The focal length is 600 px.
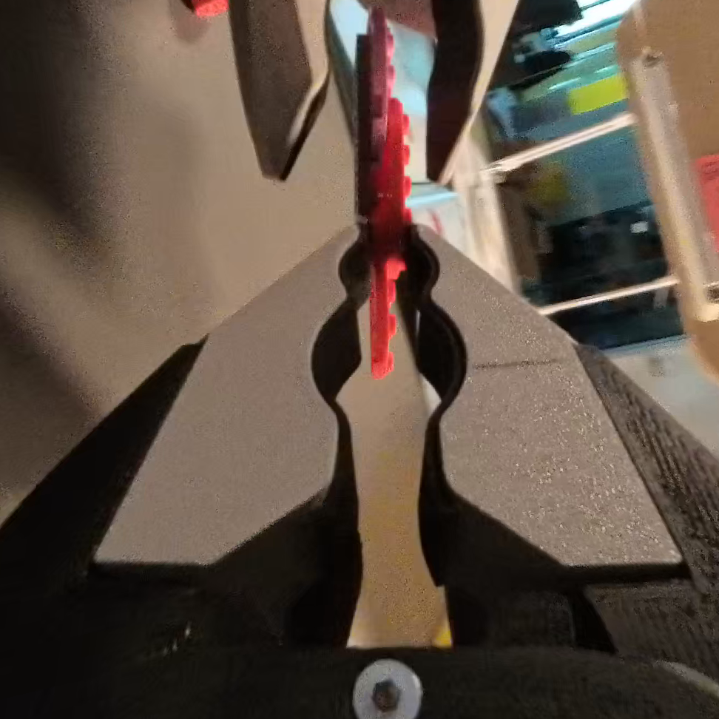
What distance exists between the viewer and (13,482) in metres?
0.112

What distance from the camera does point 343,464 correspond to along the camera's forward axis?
7.9 cm

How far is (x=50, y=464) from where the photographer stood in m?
0.119

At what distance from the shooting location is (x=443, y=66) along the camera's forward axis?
0.149 meters

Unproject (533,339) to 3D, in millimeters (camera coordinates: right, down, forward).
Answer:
(29, -4, 96)

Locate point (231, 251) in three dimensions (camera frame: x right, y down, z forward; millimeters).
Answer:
(-38, -34, 181)

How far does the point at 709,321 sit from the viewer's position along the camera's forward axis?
1.390ft

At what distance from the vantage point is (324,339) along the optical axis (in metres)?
0.099

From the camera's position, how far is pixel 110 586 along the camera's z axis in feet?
0.224

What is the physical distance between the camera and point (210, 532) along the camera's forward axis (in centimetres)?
7.2

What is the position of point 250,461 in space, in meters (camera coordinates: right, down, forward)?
(-0.014, 0.012, 0.080)

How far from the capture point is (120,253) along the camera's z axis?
0.141 metres
